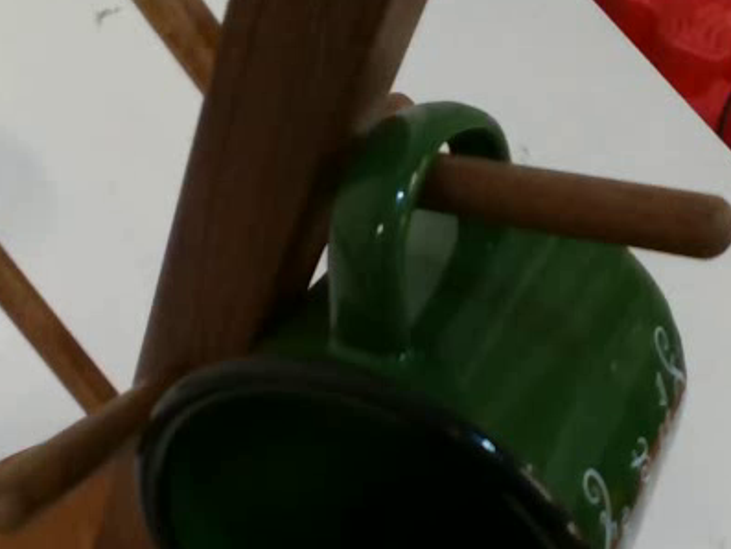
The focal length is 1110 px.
Using depth, how far is the wooden mug tree near <302, 87> from the dark green mug near <577, 349>?

0.064 m

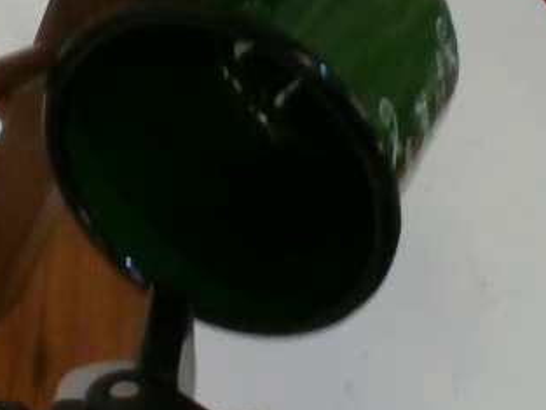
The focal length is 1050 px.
Using depth, how far is the surface at <478, 227> from the green mug near <246, 149>?

0.301 m

